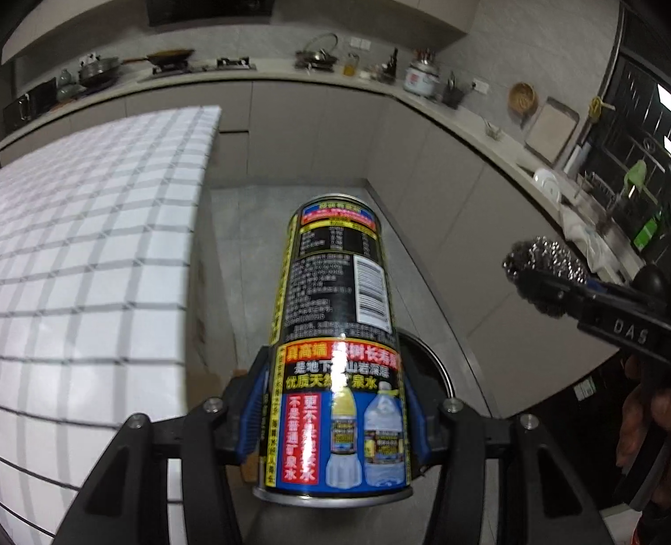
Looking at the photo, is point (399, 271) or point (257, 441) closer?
point (257, 441)

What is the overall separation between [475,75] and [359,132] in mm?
989

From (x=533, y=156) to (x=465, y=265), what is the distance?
0.781 metres

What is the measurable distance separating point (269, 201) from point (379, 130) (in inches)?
34.67

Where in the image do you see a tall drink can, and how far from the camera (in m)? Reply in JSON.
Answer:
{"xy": [337, 337], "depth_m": 0.085}

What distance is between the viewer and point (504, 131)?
4.228 feet

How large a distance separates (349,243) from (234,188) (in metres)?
1.824

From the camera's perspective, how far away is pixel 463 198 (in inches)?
43.08

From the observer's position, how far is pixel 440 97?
1645 millimetres

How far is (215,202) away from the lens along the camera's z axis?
1565mm

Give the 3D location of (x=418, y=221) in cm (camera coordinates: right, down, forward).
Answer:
(45.9, -28.5, 144.0)

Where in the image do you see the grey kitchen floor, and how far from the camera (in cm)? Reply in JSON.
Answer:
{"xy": [246, 257], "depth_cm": 132.5}

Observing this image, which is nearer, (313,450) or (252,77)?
(313,450)

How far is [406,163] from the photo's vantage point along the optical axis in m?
1.449

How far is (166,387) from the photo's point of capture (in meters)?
0.112

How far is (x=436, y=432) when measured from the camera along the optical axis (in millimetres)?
65

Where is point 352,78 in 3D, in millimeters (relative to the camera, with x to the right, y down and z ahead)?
(116, -1287, 1460)

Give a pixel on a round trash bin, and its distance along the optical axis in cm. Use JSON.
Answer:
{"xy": [433, 368], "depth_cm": 38.6}

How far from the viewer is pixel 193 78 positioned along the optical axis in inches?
41.07

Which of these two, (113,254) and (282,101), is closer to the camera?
(113,254)
